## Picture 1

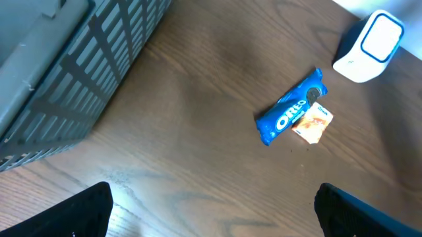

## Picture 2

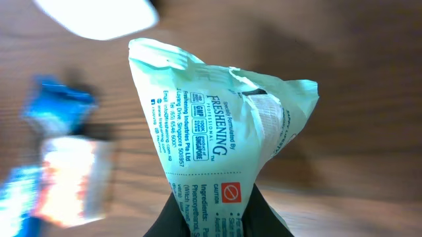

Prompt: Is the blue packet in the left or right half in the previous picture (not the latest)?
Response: Right

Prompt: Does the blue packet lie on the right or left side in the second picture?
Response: Left

